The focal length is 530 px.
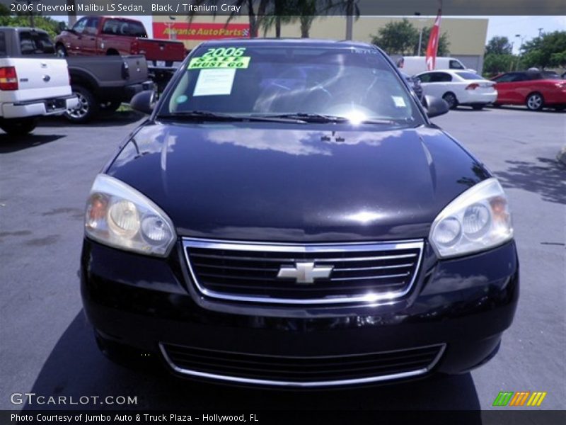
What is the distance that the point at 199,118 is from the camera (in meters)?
3.16

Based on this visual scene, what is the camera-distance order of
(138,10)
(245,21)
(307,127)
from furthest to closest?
1. (245,21)
2. (138,10)
3. (307,127)

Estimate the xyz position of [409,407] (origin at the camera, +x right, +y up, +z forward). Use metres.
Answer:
(0.59, -0.91, 2.46)

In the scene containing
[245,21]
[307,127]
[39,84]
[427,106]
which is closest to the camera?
[307,127]

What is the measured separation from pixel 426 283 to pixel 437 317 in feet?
0.44

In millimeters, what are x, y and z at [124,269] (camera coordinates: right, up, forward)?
(-617, -222, 2068)

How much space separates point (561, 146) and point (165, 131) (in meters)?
9.71

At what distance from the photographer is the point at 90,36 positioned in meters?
15.8

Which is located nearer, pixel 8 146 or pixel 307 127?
pixel 307 127

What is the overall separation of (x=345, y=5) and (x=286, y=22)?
4.21 m

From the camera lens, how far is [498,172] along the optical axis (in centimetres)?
758

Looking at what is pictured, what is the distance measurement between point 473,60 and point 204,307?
6287 centimetres

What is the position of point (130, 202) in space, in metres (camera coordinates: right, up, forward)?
(-0.63, 0.04, 2.18)

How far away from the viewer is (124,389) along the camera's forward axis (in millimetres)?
2539

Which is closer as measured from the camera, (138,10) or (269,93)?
(269,93)

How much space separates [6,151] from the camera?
834cm

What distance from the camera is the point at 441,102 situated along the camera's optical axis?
4.21 meters

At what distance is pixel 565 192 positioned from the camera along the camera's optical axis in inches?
260

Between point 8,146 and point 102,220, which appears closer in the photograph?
point 102,220

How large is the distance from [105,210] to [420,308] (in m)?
1.34

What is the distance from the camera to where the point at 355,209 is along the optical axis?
2.09 metres

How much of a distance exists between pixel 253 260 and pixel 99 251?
658 millimetres

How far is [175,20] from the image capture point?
49062 millimetres
